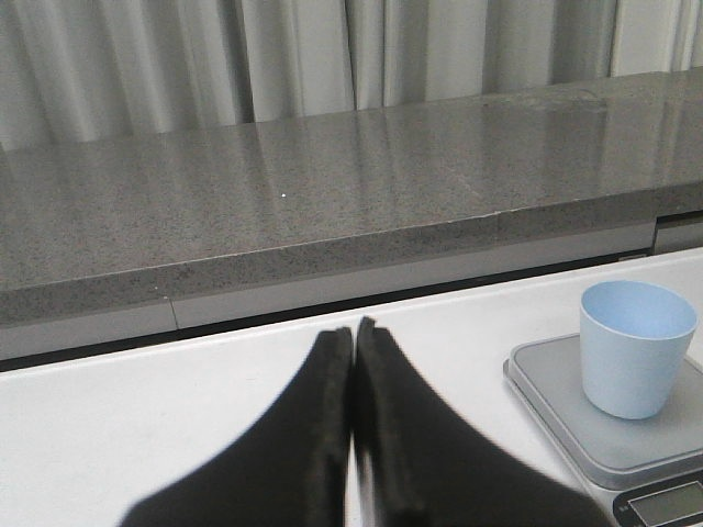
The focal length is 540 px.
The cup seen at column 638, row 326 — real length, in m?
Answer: about 0.102 m
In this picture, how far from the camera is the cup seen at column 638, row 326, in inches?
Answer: about 16.5 in
